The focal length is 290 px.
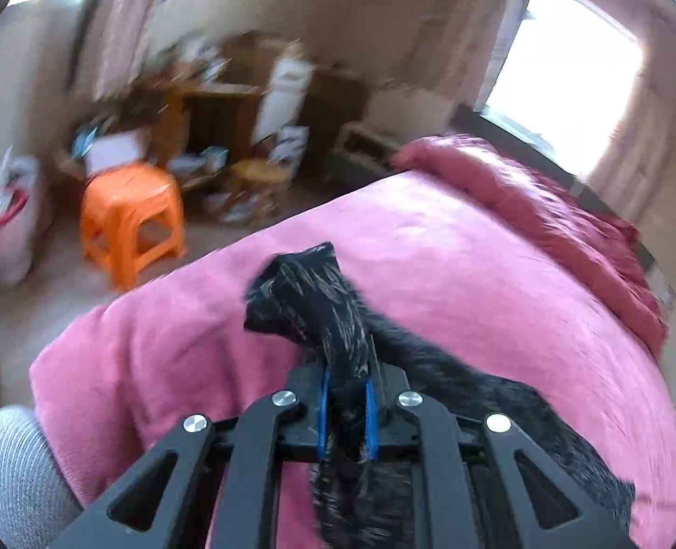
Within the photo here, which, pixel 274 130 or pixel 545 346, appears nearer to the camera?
pixel 545 346

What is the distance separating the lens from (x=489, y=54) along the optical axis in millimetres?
1263

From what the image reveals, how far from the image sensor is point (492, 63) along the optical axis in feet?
4.229

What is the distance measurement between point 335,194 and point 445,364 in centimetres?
158.6

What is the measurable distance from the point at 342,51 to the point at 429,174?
1471 mm

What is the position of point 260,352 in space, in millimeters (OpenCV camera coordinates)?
(-62, 63, 219)

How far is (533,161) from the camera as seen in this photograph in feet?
4.675

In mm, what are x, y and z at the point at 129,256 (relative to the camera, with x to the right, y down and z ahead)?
(-576, -51, 643)

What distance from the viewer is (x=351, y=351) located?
0.339 feet

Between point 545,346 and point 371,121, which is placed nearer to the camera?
point 545,346

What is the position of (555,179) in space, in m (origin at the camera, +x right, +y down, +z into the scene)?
(1.399, -0.616, 1.393)

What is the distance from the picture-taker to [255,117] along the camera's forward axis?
1.142 meters

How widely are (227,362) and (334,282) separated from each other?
134mm

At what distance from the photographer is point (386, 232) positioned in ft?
1.457

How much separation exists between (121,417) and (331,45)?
238.8 cm

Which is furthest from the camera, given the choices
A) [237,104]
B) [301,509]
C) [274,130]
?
[274,130]

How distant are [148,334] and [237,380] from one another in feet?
0.261

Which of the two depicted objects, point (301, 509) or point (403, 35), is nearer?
point (301, 509)

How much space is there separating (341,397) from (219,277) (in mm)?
215

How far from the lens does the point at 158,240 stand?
33.56 inches

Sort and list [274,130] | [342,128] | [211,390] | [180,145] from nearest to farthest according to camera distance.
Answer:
1. [211,390]
2. [180,145]
3. [274,130]
4. [342,128]

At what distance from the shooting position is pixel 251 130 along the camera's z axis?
117.1cm

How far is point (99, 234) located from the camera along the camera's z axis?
741 millimetres
